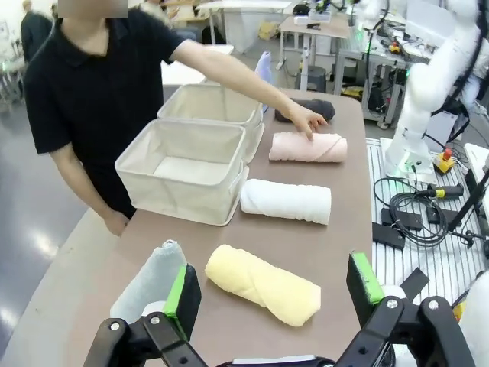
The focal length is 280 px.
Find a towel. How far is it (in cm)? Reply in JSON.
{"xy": [291, 297], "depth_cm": 45.6}
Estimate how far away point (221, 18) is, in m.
3.362
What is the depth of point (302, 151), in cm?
76.8
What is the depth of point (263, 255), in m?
0.598
